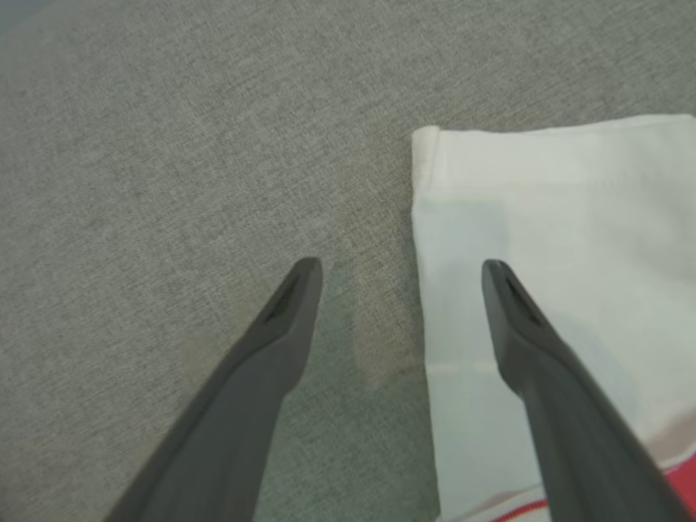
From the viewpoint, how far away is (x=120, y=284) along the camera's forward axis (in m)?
0.150

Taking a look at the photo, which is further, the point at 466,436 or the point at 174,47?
the point at 174,47

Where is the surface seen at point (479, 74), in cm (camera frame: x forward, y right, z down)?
(13.7, 4.7, -6.8)

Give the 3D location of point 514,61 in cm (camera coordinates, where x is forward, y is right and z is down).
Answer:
(13.6, 6.0, -7.3)

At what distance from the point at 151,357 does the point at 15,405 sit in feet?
0.181

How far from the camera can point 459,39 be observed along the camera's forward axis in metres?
0.140

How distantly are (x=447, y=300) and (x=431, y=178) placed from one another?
4.2 centimetres

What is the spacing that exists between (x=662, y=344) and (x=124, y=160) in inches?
7.90

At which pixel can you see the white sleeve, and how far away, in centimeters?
[619, 238], 12.4 centimeters

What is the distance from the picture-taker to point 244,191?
0.146 m

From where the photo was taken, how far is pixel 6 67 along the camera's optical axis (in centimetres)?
17.2

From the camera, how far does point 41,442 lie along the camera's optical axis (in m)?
0.149

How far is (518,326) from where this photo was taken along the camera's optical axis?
8.0 cm

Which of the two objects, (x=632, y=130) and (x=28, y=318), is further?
(x=28, y=318)

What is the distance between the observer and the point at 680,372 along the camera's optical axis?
0.119m

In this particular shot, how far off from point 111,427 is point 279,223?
0.092 m

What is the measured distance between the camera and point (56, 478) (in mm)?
148

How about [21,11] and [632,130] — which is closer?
[632,130]
